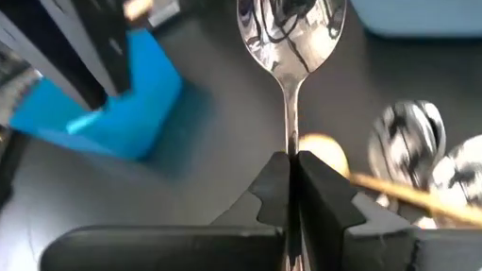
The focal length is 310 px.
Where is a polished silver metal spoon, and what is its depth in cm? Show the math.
Location: (407, 140)
Edges: (397, 181), (418, 101)
Apparent size = sqrt((418 - 397)^2 + (181 - 101)^2) = 83 px
True size ≈ 4.9 cm
Depth = focal length * true size / apparent size = 310 * 4.9 / 83 = 18.3 cm
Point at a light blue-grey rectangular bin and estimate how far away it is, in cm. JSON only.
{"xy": [407, 5], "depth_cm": 21.3}
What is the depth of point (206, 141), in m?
0.28
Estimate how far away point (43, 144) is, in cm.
43.4
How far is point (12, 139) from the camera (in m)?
0.48
